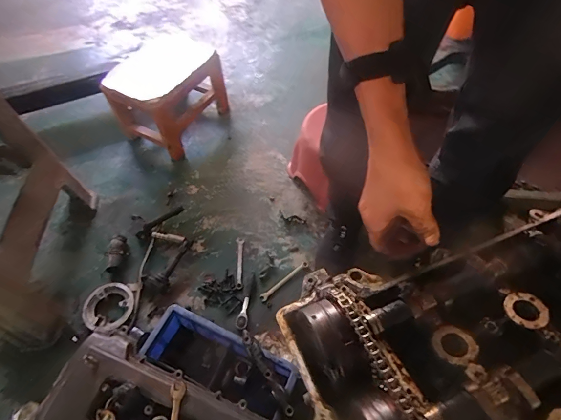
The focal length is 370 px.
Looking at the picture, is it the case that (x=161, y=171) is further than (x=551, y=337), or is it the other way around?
(x=161, y=171)

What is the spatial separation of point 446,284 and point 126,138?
119.4cm

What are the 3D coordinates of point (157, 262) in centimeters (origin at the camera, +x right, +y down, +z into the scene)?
(-33.0, 14.3, 98.8)

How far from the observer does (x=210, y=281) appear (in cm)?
94.3

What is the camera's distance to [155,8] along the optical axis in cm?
171.4

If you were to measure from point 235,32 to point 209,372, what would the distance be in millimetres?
1358

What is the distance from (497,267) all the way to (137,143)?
1136 millimetres

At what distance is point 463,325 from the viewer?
36.6cm

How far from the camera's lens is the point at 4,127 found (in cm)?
129.7

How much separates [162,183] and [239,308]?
19.73 inches

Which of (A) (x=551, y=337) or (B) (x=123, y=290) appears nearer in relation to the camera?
(A) (x=551, y=337)

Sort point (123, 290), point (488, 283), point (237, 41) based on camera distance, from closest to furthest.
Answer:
point (488, 283), point (123, 290), point (237, 41)

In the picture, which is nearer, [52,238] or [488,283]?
[488,283]

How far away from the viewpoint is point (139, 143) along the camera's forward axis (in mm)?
1232

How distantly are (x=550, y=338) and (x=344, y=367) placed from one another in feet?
1.403

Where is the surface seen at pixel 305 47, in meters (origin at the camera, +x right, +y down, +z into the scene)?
(0.101, -0.668, 1.506)

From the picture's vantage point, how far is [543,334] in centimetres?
35.2

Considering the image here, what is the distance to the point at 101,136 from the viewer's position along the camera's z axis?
51.03 inches

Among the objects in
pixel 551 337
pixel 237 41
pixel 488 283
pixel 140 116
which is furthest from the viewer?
pixel 237 41

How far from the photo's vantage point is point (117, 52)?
1.492 meters

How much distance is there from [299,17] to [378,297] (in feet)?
5.075

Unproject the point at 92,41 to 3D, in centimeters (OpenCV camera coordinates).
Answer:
(-81.1, -72.4, 158.2)

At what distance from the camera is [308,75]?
1.357 m
